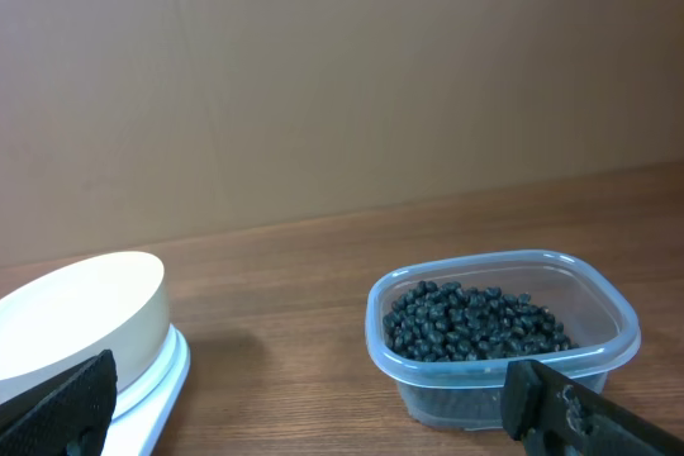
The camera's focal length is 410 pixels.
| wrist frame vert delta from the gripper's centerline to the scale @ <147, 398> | Down: 7.4 in |
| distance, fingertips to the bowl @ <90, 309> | 15.1 in |
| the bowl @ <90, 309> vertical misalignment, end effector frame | Down: 6.7 in |
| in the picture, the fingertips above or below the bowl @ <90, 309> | Below |
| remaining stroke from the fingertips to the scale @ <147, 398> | 6.5 in |
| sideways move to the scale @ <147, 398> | Left: 5.3 in |
